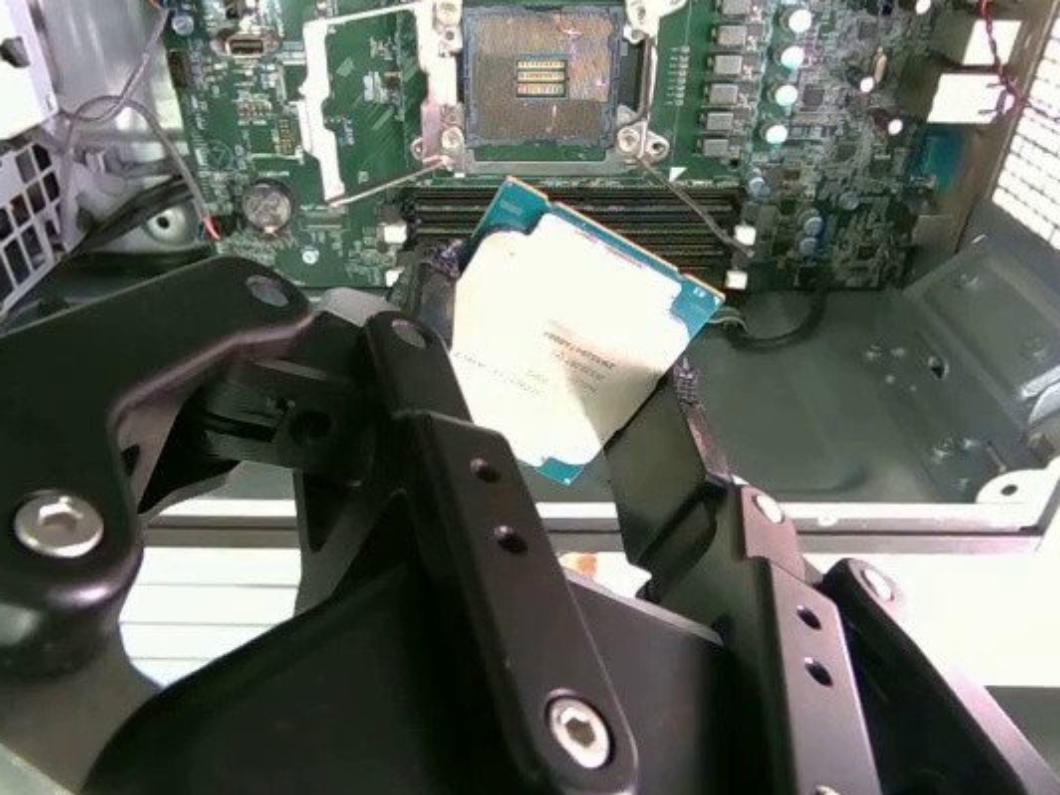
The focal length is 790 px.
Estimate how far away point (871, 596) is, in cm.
10.7
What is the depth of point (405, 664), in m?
0.070
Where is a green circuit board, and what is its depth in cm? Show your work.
Position in the image: (811, 168)
Opposite edges: (182, 104), (893, 104)
Size in pixels = 893 - 182 = 711 px
Physical size ~ 27.8 cm
Depth = focal length * physical size / size in pixels = 790 * 27.8 / 711 = 30.9 cm
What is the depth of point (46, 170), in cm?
32.7
